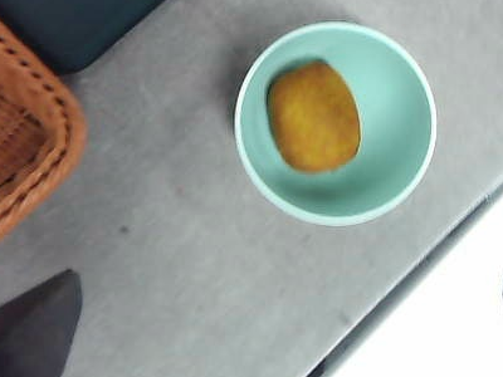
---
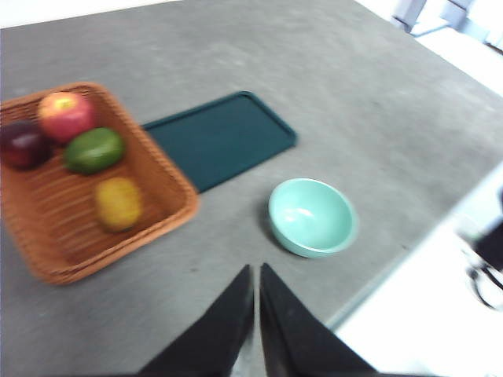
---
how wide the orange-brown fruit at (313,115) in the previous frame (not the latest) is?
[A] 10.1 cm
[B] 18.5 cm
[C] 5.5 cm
[C] 5.5 cm
